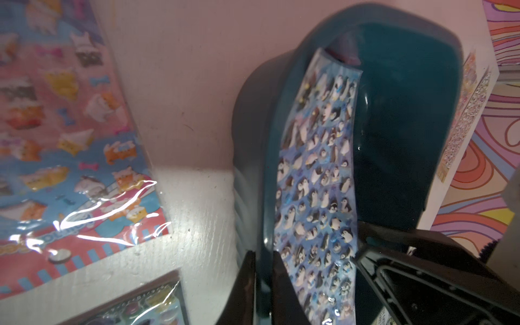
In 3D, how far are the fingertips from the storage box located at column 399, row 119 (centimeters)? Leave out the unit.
14.5

